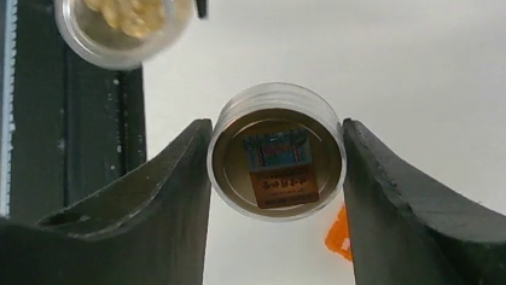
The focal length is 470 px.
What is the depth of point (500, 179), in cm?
51.3
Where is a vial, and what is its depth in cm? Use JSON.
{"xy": [274, 155], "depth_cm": 13.4}
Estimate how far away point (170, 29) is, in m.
0.16
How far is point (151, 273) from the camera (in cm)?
7.6
